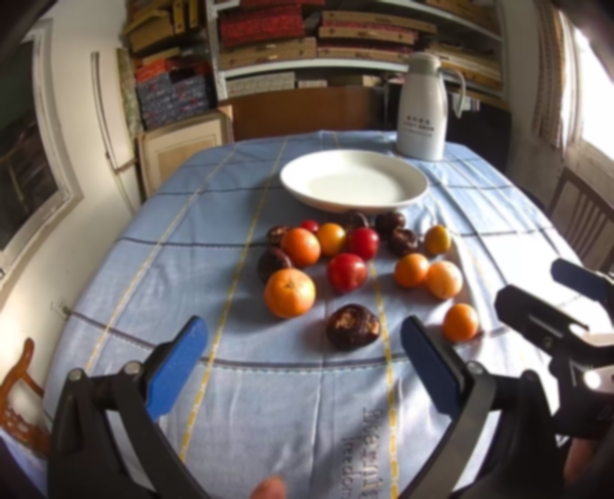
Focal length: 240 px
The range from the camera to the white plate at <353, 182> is 0.418 metres.
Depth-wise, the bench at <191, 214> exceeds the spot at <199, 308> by 0.151 metres.
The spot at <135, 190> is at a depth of 1.224 metres.
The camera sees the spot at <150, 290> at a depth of 0.257 metres.
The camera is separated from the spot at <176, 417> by 0.143 metres.
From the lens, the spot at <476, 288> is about 0.222 metres away.
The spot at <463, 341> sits 0.169 metres from the camera.
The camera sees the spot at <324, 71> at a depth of 1.081 metres.
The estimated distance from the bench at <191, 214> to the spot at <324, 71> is 1.249 metres.
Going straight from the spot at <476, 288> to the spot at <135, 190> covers 1.707 metres.
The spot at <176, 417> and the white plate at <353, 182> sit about 0.434 metres from each other.
